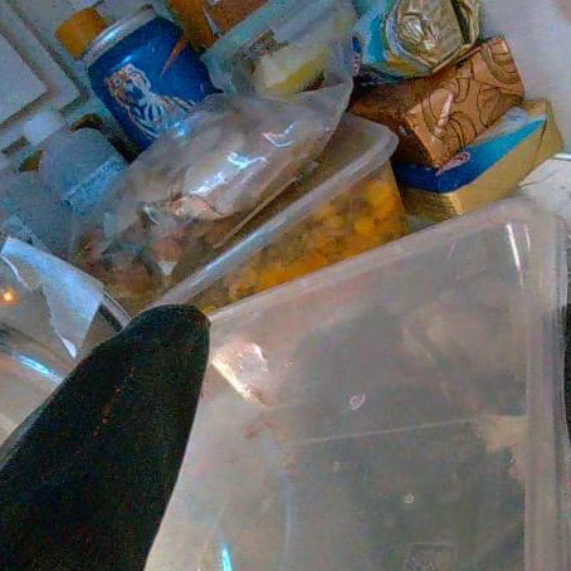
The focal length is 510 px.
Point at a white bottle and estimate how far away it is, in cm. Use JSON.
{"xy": [81, 164], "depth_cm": 30.1}
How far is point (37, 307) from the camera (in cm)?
18.3
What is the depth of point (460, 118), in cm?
24.0
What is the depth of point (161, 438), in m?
0.078
